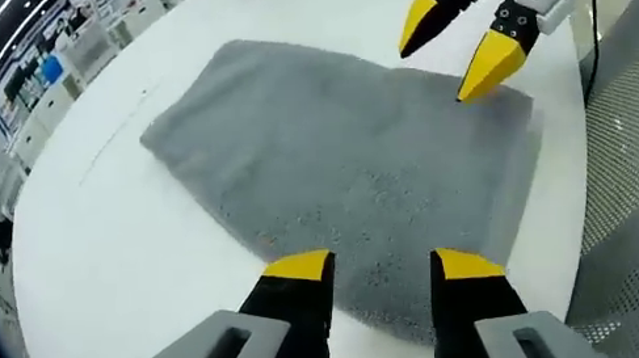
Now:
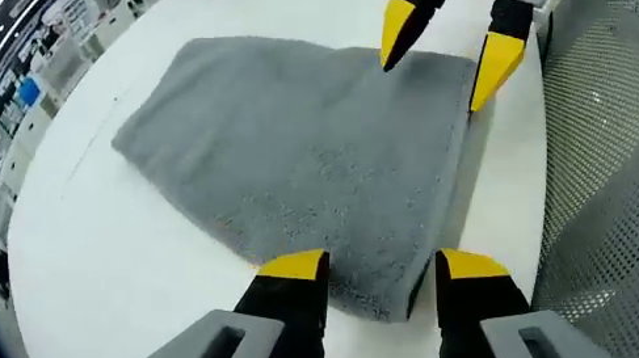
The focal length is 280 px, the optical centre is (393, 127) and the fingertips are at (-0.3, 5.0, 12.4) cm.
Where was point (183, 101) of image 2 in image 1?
[220, 105]
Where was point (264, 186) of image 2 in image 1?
[311, 207]
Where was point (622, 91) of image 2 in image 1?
out of view
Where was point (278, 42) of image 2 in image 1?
[323, 53]
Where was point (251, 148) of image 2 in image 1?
[296, 162]
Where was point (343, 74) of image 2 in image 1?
[394, 95]
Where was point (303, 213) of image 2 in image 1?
[356, 238]
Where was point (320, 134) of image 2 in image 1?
[372, 154]
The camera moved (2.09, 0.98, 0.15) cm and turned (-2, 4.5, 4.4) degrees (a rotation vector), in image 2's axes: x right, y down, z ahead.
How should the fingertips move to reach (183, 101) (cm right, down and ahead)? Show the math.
Match in image 1: (220, 105)
Lens distortion: too large to triangulate
Depth by eye ≈ 23.0 cm
Right of the camera ≈ -22.0 cm
Down from the camera ≈ -2.7 cm
From the fingertips = (right, down, depth) - fingertips = (-22.0, -2.7, 23.0) - (-0.3, 5.0, 12.4) = (-21.7, -7.7, 10.6) cm
Would closing now pinch that exact spot? no
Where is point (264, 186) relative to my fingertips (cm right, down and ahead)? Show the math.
Match in image 1: (311, 207)
Lens distortion: too large to triangulate
Depth by eye ≈ 16.3 cm
Right of the camera ≈ -8.3 cm
Down from the camera ≈ 3.8 cm
From the fingertips = (right, down, depth) - fingertips = (-8.3, 3.8, 16.3) - (-0.3, 5.0, 12.4) = (-8.0, -1.2, 3.9) cm
Would closing now pinch that exact spot? no
